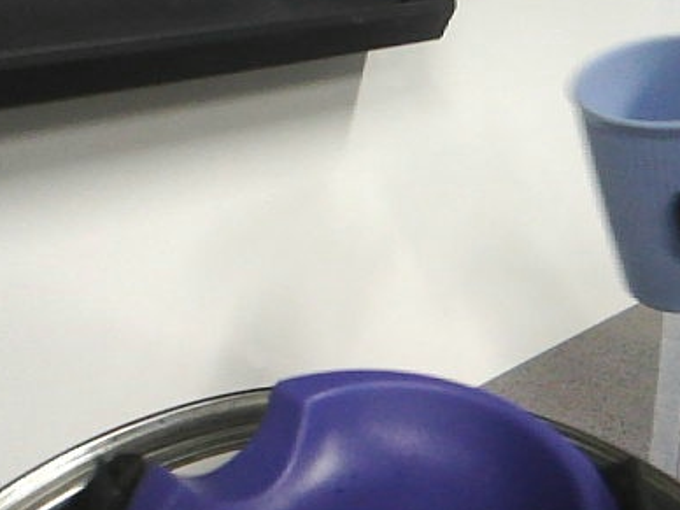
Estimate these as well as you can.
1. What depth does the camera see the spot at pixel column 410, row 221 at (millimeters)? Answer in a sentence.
The camera is 623 mm from the spot at pixel column 410, row 221.
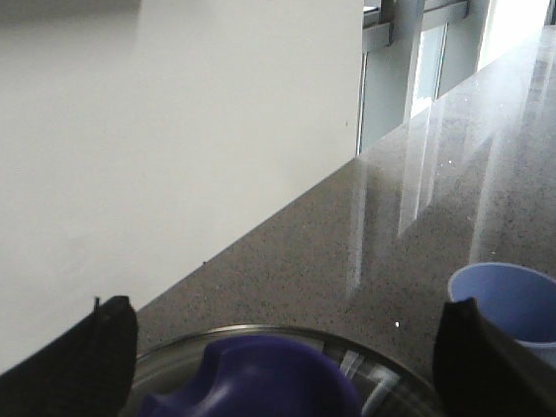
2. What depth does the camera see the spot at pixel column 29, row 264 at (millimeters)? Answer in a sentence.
The camera is 369 mm from the spot at pixel column 29, row 264.
